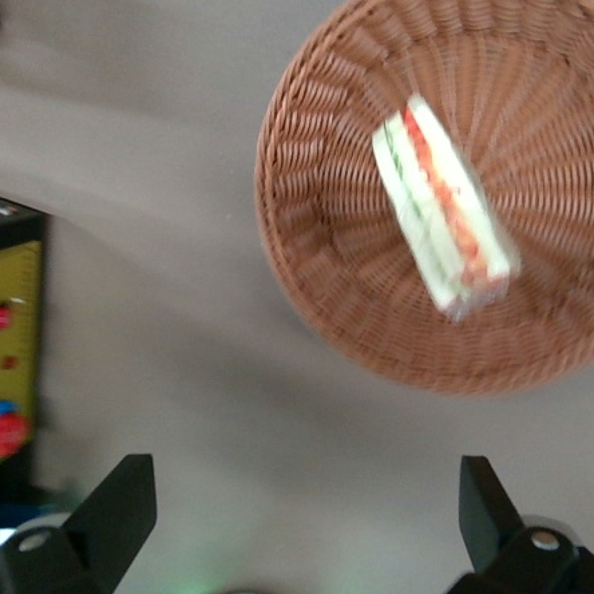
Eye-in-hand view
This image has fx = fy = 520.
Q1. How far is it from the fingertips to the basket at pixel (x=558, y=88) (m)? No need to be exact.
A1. 0.31

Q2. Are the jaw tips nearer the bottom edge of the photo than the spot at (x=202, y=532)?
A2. no

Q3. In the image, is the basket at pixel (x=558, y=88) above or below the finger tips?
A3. above

